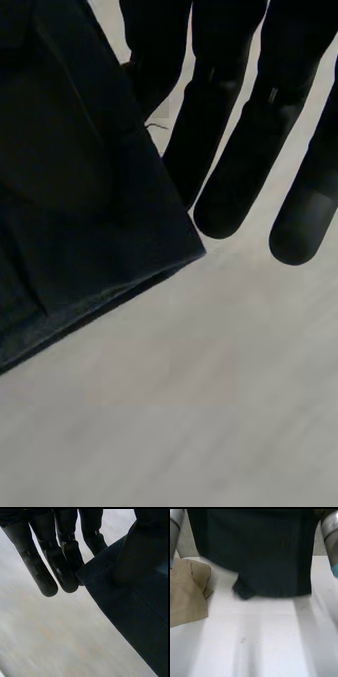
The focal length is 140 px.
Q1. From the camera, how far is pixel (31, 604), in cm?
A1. approx. 53.9 centimetres

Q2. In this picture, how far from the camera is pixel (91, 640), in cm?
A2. approx. 49.2 centimetres

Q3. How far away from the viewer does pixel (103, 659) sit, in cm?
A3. approx. 48.0 centimetres

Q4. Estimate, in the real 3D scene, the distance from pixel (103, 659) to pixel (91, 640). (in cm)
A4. approx. 7.7 centimetres

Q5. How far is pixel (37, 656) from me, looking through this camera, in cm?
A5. approx. 52.0 centimetres

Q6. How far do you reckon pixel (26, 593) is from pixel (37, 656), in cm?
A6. approx. 24.7 centimetres

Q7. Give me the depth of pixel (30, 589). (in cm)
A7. approx. 54.5 centimetres

